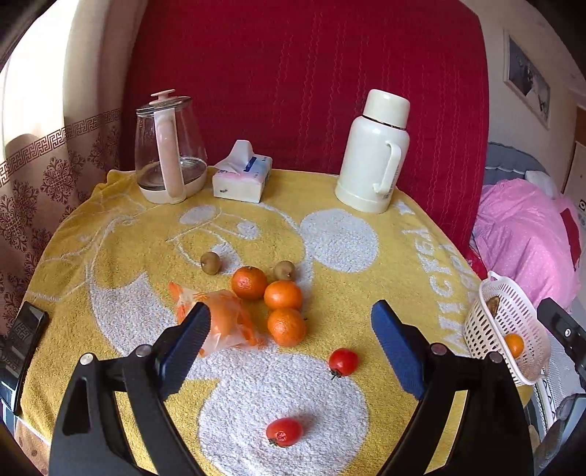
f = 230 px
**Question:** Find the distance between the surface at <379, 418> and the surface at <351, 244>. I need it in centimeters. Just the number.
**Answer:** 25.1

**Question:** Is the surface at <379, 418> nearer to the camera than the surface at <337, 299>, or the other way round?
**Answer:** surface at <379, 418>

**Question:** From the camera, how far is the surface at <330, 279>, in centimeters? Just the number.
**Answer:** 28.7

